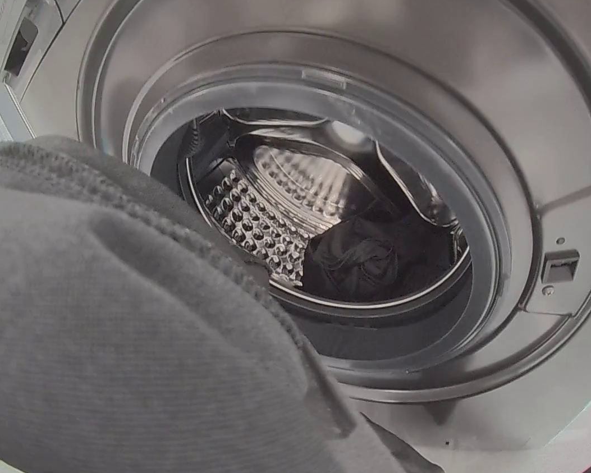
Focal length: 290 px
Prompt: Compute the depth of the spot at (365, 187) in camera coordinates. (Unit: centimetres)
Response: That's 50.0 cm.

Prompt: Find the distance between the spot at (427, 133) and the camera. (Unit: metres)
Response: The depth is 0.124 m.

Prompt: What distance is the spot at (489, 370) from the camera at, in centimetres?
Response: That's 24.2 cm.

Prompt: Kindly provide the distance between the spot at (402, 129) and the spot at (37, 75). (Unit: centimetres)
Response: Best guess: 32.1 cm.

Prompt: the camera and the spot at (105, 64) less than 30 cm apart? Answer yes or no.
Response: yes

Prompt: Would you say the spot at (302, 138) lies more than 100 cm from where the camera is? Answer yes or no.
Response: no

